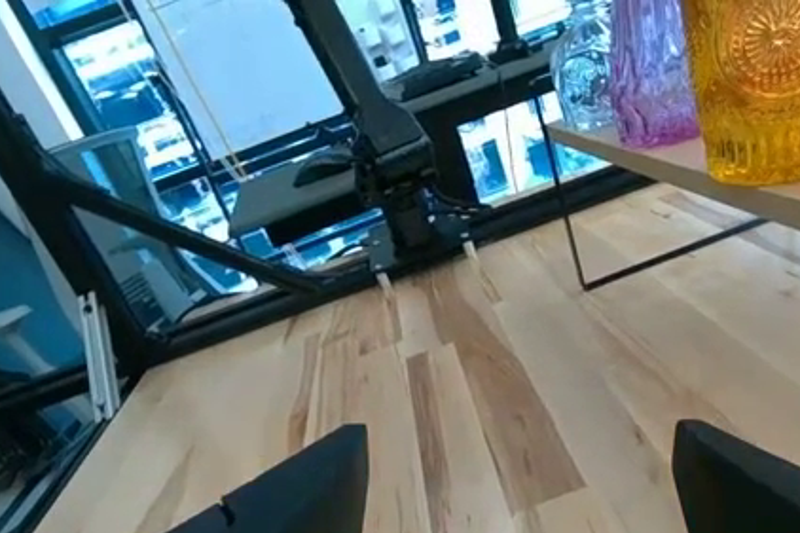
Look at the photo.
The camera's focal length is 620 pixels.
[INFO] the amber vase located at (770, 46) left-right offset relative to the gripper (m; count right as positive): 0.090
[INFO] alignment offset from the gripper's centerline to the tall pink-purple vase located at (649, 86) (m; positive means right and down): (0.084, -0.069)
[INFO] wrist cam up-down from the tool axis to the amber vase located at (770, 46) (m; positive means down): -0.077
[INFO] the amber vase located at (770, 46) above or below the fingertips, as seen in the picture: above
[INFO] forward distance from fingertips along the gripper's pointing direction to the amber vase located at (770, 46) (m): 0.128
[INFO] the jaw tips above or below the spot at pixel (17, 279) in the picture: below
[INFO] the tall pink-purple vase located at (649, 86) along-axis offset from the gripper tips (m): 0.251
